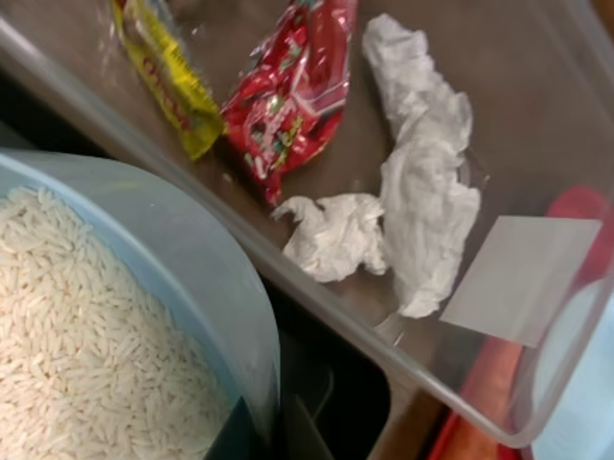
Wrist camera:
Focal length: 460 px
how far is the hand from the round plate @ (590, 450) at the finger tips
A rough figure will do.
The distance from the fingertips to the round plate @ (590, 450) is 410 mm.
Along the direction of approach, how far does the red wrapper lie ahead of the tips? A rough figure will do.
The red wrapper lies ahead of the gripper tips, along the gripper axis, by 172 mm.
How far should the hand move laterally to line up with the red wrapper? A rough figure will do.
The left/right displacement of the red wrapper relative to the tool tip is 6 mm right.
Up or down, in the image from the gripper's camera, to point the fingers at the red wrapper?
For pointing at the red wrapper, the required shift in the wrist image is up.
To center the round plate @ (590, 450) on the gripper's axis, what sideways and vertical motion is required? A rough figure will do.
The sideways and vertical offset from the gripper's axis to the round plate @ (590, 450) is 266 mm right and 242 mm down.
